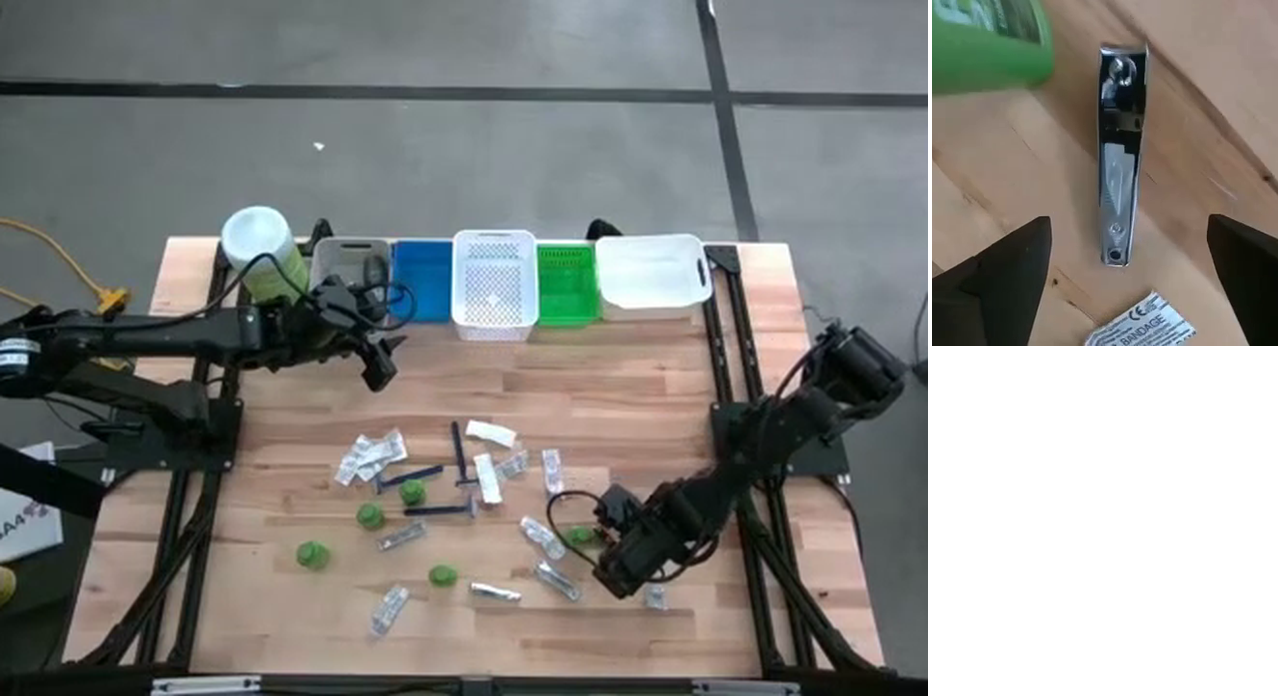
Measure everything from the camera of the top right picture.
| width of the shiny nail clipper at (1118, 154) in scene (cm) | 1.4 |
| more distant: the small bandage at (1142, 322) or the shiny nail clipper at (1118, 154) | small bandage |
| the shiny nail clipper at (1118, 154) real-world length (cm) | 8.1 |
